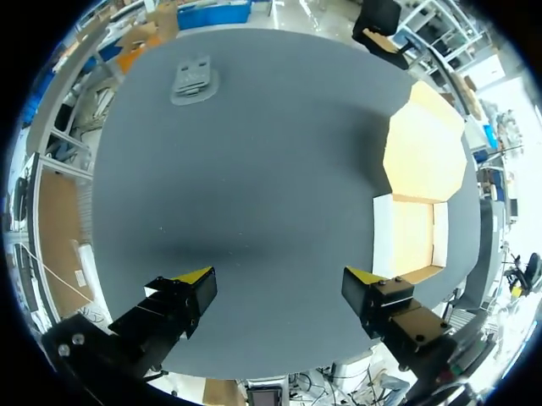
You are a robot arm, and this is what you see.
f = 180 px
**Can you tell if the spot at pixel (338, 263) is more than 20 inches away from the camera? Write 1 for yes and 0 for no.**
0

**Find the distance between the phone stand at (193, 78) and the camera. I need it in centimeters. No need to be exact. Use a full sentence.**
Measured from the camera, the phone stand at (193, 78) is 20 centimeters away.

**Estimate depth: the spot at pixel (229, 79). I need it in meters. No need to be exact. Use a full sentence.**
The range from the camera to the spot at pixel (229, 79) is 0.23 meters.

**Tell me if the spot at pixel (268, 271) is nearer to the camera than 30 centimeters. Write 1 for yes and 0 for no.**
1

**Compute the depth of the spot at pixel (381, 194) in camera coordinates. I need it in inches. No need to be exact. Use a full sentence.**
In camera coordinates, the spot at pixel (381, 194) has a depth of 10 inches.

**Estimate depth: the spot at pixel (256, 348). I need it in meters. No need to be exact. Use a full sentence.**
The distance from the camera to the spot at pixel (256, 348) is 0.21 meters.

